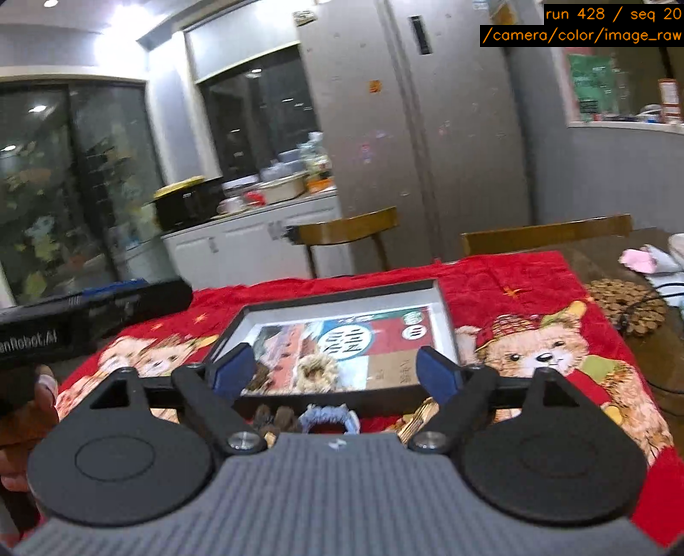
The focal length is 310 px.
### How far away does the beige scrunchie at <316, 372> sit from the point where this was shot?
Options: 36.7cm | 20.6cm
36.7cm

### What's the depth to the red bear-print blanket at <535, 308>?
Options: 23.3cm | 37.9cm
37.9cm

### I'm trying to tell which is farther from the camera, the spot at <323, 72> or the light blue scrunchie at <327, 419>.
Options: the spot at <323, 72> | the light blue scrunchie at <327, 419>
the spot at <323, 72>

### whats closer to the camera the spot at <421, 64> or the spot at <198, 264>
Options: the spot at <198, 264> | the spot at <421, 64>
the spot at <421, 64>

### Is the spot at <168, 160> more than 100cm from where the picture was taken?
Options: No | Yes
Yes

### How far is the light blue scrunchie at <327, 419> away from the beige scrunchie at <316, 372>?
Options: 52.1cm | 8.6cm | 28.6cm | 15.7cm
8.6cm

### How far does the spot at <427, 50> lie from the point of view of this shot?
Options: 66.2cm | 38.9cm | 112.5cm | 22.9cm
112.5cm

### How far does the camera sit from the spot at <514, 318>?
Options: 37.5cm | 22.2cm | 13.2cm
37.5cm

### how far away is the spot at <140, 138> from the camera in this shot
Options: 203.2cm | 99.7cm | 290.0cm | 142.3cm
203.2cm

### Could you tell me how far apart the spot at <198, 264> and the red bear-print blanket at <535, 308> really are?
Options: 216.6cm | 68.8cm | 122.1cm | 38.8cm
216.6cm

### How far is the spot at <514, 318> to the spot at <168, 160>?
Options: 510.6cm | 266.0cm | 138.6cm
266.0cm

